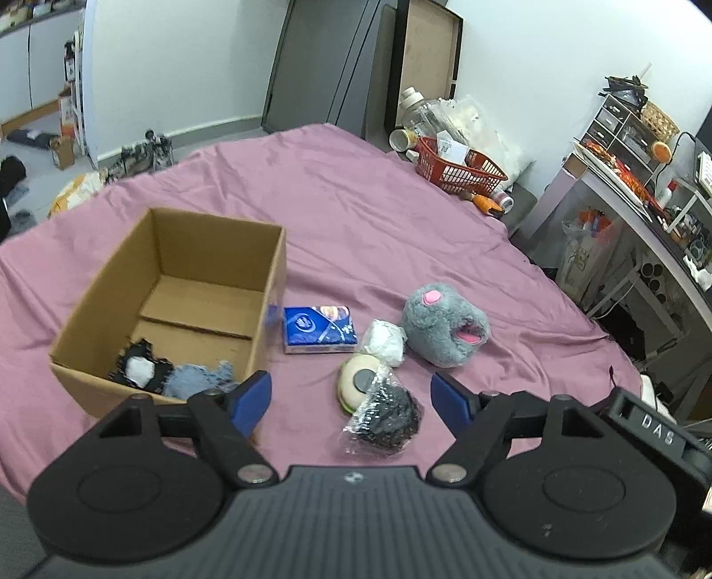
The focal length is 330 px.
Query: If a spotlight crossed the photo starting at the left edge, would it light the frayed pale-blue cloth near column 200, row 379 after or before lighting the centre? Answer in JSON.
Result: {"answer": "before"}
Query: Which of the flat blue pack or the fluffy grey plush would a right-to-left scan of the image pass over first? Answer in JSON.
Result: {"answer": "the fluffy grey plush"}
